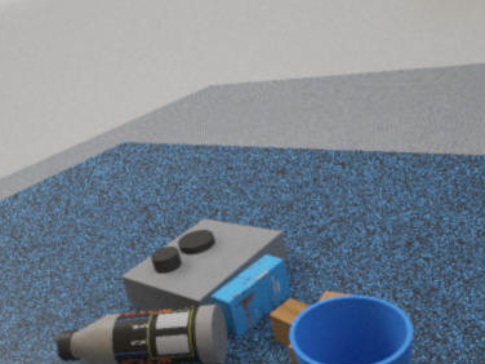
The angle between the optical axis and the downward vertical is 69 degrees.
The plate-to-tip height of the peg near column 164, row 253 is 1.7 centimeters.
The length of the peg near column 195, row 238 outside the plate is 0.9 centimeters.
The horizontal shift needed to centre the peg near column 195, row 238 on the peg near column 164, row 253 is 4.9 centimeters.
